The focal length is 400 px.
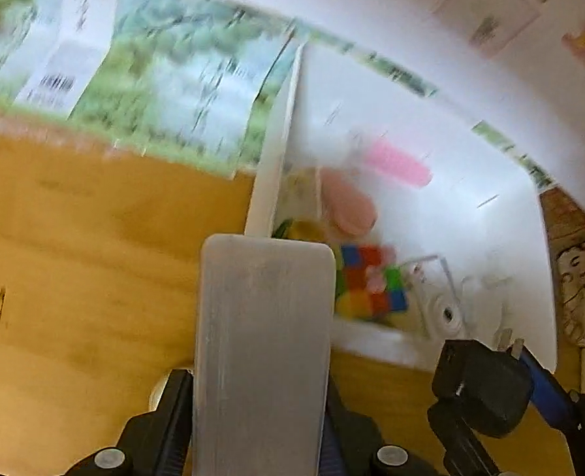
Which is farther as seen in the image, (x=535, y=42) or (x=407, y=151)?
(x=407, y=151)

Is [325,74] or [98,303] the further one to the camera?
[325,74]

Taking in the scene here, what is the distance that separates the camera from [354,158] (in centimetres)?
40.7

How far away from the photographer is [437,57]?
321 mm

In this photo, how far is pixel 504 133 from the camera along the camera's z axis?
0.382m

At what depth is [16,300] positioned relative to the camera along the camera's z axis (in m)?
0.224

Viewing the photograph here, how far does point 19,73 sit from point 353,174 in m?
0.342

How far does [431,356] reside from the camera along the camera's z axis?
0.281 m

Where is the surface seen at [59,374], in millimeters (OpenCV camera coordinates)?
(-152, 87, 219)

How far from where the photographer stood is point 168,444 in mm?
75

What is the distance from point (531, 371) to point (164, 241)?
0.258 m

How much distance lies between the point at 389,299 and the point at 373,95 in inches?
7.83

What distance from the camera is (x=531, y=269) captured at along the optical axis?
381mm

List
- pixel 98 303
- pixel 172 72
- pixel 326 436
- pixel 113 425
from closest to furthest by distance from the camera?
pixel 326 436 → pixel 113 425 → pixel 98 303 → pixel 172 72

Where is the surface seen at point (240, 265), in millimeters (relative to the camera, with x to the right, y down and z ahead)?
(-12, 6, 92)

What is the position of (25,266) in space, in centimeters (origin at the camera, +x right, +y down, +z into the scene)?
(-18.6, 1.6, 23.5)

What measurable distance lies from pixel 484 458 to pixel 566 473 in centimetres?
48.4

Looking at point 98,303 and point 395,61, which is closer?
point 98,303

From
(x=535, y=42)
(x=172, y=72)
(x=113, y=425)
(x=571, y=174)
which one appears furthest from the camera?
(x=571, y=174)

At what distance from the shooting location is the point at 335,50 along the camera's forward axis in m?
0.330

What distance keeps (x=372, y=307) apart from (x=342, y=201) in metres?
0.114

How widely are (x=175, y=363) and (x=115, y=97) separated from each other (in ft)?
0.778

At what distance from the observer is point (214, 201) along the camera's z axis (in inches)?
12.67
